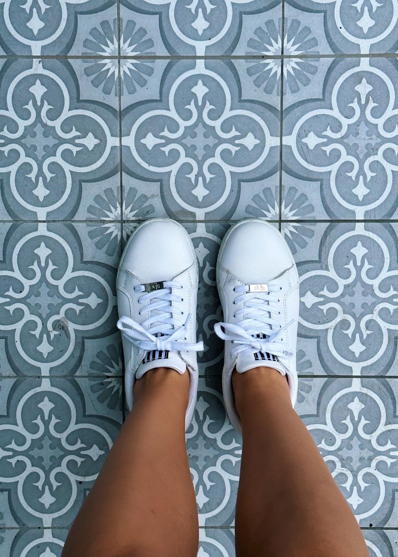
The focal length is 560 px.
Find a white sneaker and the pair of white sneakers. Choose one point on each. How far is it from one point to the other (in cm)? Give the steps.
White sneaker: at (256, 306), depth: about 68.3 cm
Pair of white sneakers: at (177, 295), depth: about 68.0 cm
Offset across the image: about 9.7 cm
Depth offset = 68.3 - 68.0 = 0.3 cm
Straight-line distance = sqrt(offset across the image^2 + depth offset^2) = sqrt(9.7^2 + 0.3^2) = 9.7 cm
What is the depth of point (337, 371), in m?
0.699
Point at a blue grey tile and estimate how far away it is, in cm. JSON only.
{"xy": [200, 139], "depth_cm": 67.9}
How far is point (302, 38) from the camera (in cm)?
67.2
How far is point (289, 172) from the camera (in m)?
0.683
